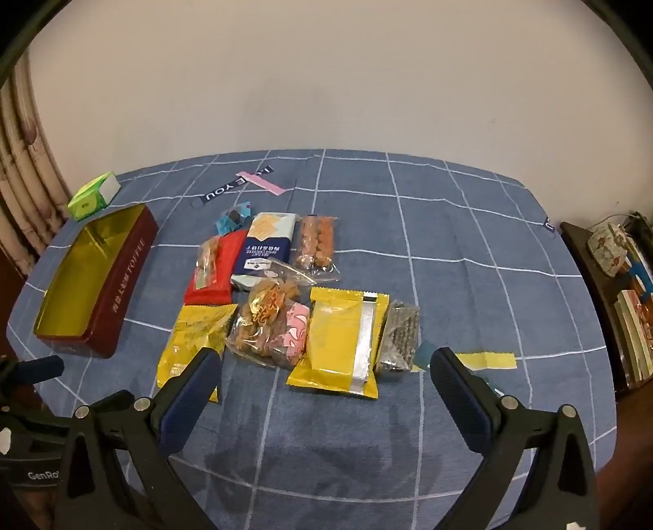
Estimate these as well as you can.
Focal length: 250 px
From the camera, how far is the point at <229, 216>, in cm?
approximately 31.0 centimeters
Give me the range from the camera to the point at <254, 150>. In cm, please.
approximately 49.2 centimeters
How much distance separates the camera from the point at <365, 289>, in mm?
approximately 259 millimeters
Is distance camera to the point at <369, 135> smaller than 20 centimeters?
no
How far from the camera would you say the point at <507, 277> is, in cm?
approximately 26.3 centimeters
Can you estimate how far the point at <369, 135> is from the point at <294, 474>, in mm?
approximately 538 millimeters
